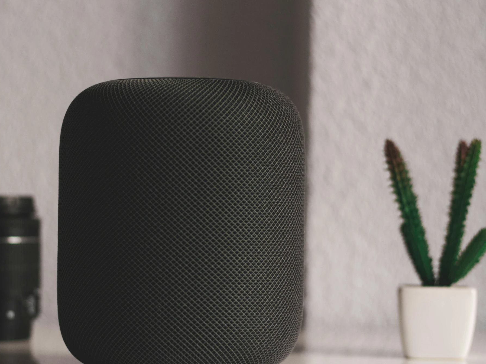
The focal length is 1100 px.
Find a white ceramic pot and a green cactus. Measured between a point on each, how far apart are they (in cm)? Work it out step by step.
White ceramic pot: pixel (437, 321), depth ≈ 70.9 cm
Green cactus: pixel (410, 214), depth ≈ 71.8 cm
Offset in the image plane ≈ 7.1 cm
Depth offset = 71.8 − 70.9 = 0.9 cm
Total distance = √(offset in the image plane² + depth offset²) = √(7.1² + 0.9²) = 7.2 cm
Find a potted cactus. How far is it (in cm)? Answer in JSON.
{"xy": [437, 294], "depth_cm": 70.7}
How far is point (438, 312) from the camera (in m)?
0.707
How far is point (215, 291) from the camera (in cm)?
58.3
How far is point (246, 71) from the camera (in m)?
0.921
